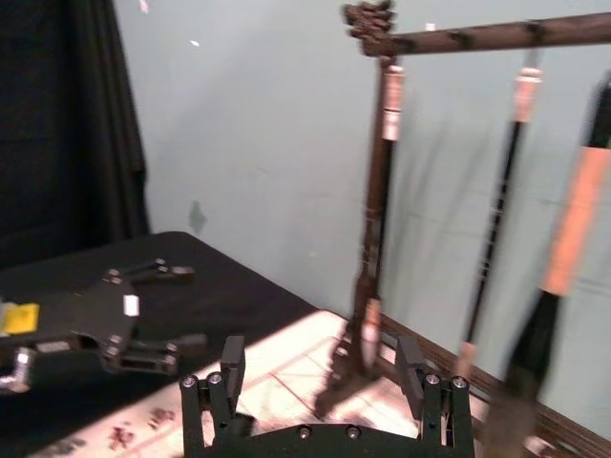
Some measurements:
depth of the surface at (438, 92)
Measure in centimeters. 35.6 cm
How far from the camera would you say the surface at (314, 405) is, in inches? 14.2 in
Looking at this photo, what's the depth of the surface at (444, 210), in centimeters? 38.3 cm
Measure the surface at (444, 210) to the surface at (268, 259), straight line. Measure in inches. 12.5 in
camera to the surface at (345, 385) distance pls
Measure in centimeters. 37.1 cm
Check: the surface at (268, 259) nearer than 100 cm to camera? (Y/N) Y
